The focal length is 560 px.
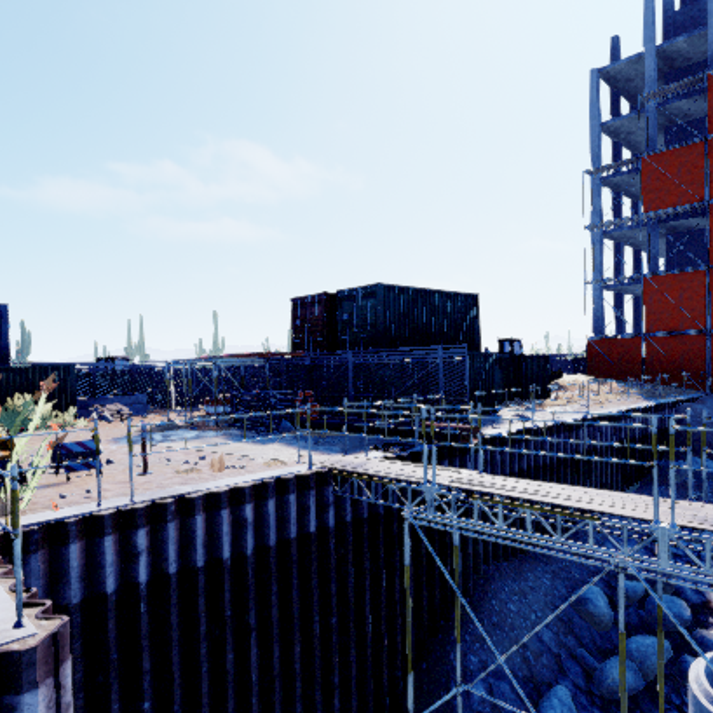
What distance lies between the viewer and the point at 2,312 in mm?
24169

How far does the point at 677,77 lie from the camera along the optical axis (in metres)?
40.8

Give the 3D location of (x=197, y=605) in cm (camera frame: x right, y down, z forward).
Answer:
(-275, 440, 982)

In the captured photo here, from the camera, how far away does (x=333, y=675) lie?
465 inches

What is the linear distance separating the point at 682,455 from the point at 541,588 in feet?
46.1

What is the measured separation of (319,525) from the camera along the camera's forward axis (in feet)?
38.9

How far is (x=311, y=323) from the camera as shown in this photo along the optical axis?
77.2 ft

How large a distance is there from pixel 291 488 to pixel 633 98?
158 ft

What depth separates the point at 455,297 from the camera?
76.7 ft

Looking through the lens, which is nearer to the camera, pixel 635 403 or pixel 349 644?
pixel 349 644

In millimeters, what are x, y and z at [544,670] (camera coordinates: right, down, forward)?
(4967, 8258, 14011)

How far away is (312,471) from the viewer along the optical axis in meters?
11.8

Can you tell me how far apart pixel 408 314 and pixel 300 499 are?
11421mm

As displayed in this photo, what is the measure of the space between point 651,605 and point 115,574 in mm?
15335

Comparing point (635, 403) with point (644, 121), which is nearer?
point (635, 403)

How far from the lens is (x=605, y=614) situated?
594 inches

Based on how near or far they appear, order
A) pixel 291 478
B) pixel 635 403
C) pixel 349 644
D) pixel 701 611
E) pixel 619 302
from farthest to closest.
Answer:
pixel 619 302
pixel 635 403
pixel 701 611
pixel 349 644
pixel 291 478

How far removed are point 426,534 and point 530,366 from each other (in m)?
16.1

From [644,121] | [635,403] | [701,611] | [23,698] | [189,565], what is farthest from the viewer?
[644,121]

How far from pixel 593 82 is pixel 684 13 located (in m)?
8.02

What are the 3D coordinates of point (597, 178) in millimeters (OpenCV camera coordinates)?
(18031, -13136, 41043)

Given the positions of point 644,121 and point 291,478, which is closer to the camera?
point 291,478

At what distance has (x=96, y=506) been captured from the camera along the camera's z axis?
9.27m
